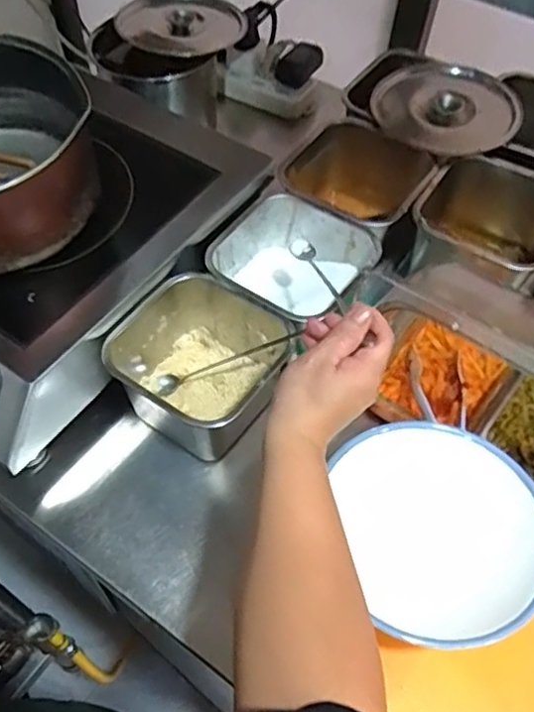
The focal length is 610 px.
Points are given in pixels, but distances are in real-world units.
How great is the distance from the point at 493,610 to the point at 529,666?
0.10 metres

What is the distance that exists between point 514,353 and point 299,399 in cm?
19.1

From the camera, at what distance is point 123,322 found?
23.73 inches

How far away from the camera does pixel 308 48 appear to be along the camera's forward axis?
0.99m

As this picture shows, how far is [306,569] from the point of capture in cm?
38.1

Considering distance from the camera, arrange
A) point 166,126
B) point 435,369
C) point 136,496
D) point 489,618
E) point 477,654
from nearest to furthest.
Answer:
point 489,618 < point 477,654 < point 136,496 < point 435,369 < point 166,126

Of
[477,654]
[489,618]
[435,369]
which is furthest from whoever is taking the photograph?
[435,369]

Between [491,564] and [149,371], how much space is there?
0.39 metres

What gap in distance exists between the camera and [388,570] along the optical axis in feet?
1.62

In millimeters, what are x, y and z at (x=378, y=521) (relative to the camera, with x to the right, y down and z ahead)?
(91, 138, 502)

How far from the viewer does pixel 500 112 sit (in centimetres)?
79.7

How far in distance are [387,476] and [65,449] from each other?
33.8cm

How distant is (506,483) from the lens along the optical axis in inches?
20.37

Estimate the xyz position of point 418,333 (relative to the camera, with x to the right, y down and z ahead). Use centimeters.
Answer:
(16.3, -1.9, 70.1)

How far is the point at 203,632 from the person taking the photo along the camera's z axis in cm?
53.4

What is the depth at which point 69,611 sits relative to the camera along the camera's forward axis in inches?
48.13

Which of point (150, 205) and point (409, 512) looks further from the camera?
point (150, 205)

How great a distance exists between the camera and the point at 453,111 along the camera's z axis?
0.81m

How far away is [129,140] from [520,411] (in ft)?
1.80

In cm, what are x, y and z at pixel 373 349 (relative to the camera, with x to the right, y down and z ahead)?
(7.6, -0.2, 45.7)

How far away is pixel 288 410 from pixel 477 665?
305 mm

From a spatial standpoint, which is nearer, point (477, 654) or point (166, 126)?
point (477, 654)

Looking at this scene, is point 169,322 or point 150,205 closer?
point 169,322
